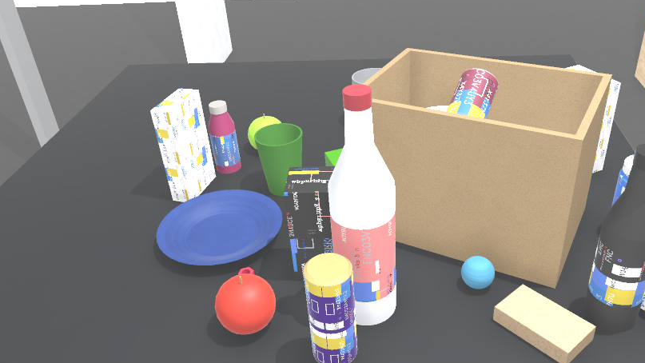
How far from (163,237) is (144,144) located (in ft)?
1.182

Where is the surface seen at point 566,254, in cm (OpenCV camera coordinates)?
(33.1, 9.9, 78.9)

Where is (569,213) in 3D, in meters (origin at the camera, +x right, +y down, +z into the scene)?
(0.295, 0.038, 0.694)

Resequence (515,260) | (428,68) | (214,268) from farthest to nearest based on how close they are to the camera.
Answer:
(428,68) > (214,268) > (515,260)

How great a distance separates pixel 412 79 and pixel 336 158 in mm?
187

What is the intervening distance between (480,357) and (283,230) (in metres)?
0.360

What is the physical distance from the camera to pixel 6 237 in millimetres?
946

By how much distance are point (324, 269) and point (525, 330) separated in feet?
0.840

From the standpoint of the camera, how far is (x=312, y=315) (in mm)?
641

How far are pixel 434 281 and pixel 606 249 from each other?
8.84 inches

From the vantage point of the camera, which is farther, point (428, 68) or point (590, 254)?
point (428, 68)

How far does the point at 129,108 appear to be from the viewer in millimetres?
1341

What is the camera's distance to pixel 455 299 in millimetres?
756

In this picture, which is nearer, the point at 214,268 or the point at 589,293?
the point at 589,293

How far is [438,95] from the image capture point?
92.4cm

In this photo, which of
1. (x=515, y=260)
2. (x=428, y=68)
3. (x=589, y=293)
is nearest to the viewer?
(x=589, y=293)

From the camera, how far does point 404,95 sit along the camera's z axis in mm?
932

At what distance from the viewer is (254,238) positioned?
88.9 cm

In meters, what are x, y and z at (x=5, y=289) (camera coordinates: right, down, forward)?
(-0.451, 0.153, 0.840)

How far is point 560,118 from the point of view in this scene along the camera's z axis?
0.838 metres

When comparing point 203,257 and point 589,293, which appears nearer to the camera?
point 589,293

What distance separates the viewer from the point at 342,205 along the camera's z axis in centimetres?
64.0

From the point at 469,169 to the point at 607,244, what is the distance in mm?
180
